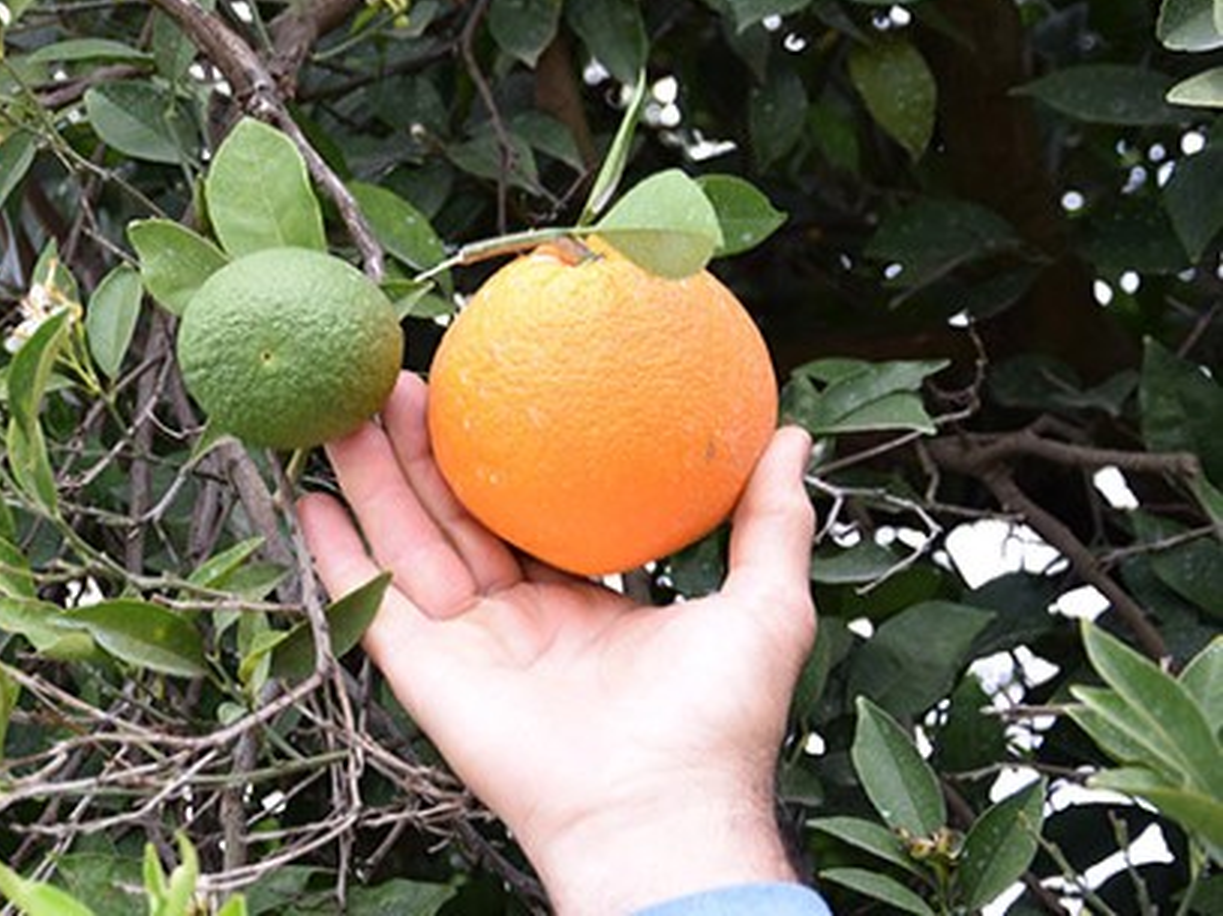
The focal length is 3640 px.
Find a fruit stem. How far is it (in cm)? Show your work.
Position in the image: (518, 247)
Endpoints: (419, 274), (593, 229)
Span in pixels = sqrt((593 - 419)^2 + (274 - 229)^2) = 180 px
True span: about 4.9 cm
Depth = focal length * true span / span in pixels = 3640 * 4.9 / 180 = 99.1 cm
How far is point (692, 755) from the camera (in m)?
0.993
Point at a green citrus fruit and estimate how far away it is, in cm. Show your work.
Position in the image: (289, 346)
Endpoints: (178, 343), (401, 352)
Span in pixels = sqrt((401 - 178)^2 + (352 - 343)^2) = 223 px
True span: about 5.9 cm
Depth = focal length * true span / span in pixels = 3640 * 5.9 / 223 = 96.3 cm
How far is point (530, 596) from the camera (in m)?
1.057
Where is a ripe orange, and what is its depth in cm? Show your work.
Position in the image: (599, 406)
Endpoints: (431, 403), (773, 409)
Span in pixels = sqrt((773 - 431)^2 + (409 - 403)^2) = 342 px
True span: about 9.3 cm
Depth = focal length * true span / span in pixels = 3640 * 9.3 / 342 = 99.0 cm
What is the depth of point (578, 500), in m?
0.985
